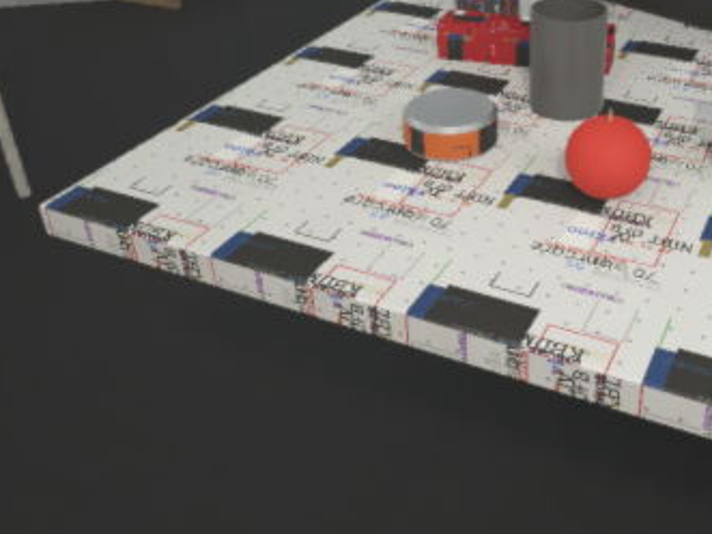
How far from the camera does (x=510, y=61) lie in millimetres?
882

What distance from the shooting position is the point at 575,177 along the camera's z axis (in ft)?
2.130

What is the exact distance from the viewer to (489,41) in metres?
0.879

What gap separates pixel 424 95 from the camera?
766 millimetres

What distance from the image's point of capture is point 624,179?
62.9 cm

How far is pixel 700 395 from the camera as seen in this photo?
49.2 cm

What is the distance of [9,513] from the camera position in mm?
1538
